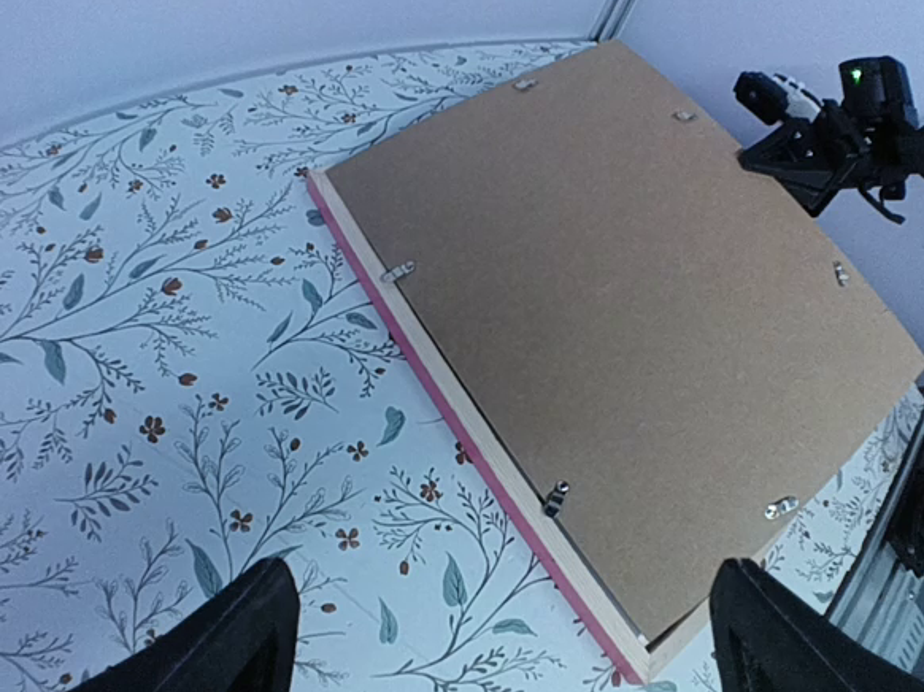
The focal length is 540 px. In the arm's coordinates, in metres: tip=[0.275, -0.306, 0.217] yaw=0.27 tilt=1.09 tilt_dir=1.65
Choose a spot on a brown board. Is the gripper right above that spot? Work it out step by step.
Brown board: at (632, 300)
Spot straight below the gripper: (377, 628)
Gap right in the picture ≈ 0.140 m
Gap up in the picture ≈ 0.204 m
Picture right, in the arm's axes = (cos(yaw), sin(yaw)) = (cos(0.27), sin(0.27)) = (0.964, 0.267)
Picture up, in the arm's axes = (-sin(yaw), cos(yaw)) = (-0.267, 0.964)
Move = gap right × picture right + gap up × picture up = 0.140 × (0.964, 0.267) + 0.204 × (-0.267, 0.964) = (0.080, 0.234) m
Goal = tip + move = (0.275, -0.306) + (0.080, 0.234) = (0.355, -0.072) m
Distance to move = √(0.080² + 0.234²) = 0.247 m
Lined up (within 0.02 m)? 0.247 ≥ 0.02, so no
